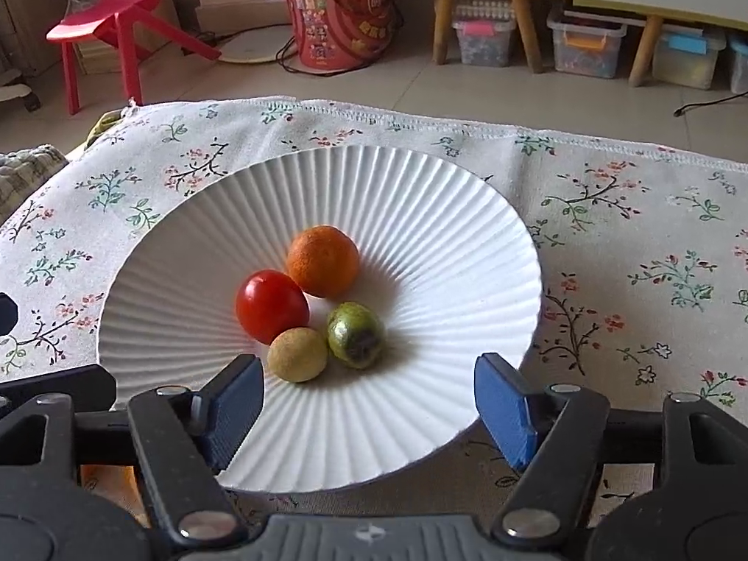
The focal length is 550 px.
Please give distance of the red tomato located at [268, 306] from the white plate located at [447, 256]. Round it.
4 in.
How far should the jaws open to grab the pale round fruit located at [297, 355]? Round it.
1 in.
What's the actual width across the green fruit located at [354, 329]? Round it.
1 in.
